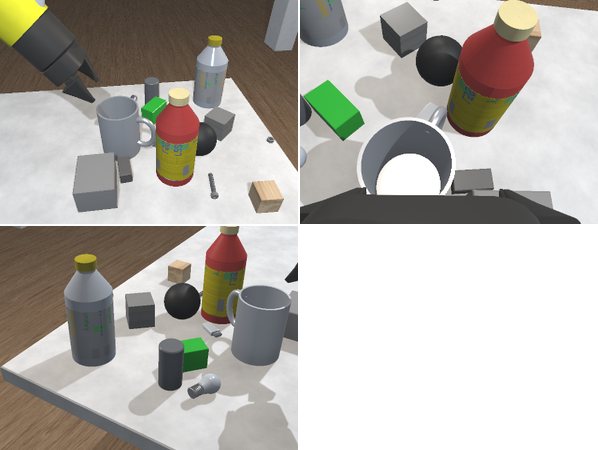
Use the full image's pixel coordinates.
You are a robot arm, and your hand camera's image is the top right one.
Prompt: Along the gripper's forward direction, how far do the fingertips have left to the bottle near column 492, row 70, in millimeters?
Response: 81 millimetres.

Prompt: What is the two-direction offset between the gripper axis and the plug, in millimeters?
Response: Left: 19 millimetres and up: 10 millimetres.

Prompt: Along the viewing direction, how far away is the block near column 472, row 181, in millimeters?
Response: 278 millimetres.

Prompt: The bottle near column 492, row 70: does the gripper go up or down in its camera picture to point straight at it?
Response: Up.

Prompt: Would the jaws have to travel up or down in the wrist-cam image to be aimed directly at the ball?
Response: Up.

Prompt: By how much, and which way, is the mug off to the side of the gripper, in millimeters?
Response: Left: 39 millimetres.

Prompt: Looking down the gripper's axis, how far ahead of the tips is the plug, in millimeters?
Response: 183 millimetres.

